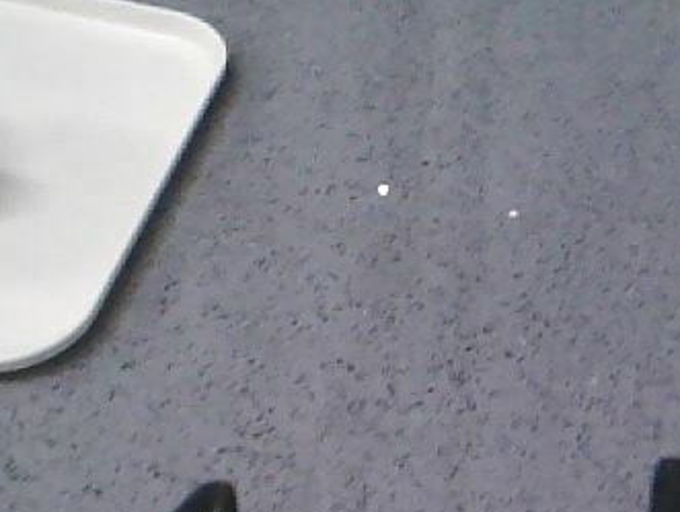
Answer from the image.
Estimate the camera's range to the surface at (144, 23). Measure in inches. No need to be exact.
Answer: 20 inches.
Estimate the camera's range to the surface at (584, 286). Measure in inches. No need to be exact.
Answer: 16 inches.
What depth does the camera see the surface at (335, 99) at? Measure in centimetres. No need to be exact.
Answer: 48 centimetres.
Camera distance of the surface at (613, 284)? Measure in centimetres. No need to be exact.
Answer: 41 centimetres.
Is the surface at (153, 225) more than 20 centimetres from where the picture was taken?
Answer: Yes.
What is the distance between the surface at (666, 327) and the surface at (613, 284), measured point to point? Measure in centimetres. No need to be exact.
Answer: 3 centimetres.
